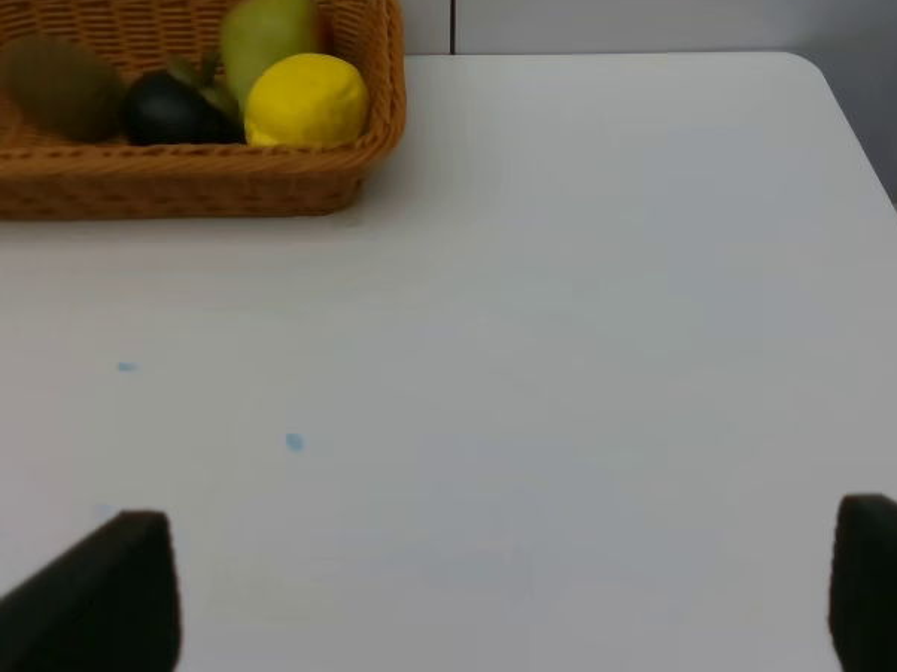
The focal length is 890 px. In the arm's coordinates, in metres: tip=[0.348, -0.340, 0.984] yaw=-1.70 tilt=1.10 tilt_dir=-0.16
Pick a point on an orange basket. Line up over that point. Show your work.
Orange basket: pixel (181, 181)
Spot straight below the gripper: below the picture
Error right in the picture ≈ -0.152 m
Error up in the picture ≈ 0.326 m
Picture right, in the arm's axes = (cos(yaw), sin(yaw)) = (cos(-1.70), sin(-1.70)) = (-0.129, -0.992)
Picture up, in the arm's axes = (-sin(yaw), cos(yaw)) = (0.992, -0.129)
Move = error right * picture right + error up * picture up = -0.152 * (-0.129, -0.992) + 0.326 * (0.992, -0.129) = (0.343, 0.109) m
Target = tip + move = (0.348, -0.340) + (0.343, 0.109) = (0.691, -0.231) m
Length of the move = sqrt(0.343^2 + 0.109^2) = 0.360 m
Lined up before the move (within 0.02 m)? 0.360 >= 0.02, so no
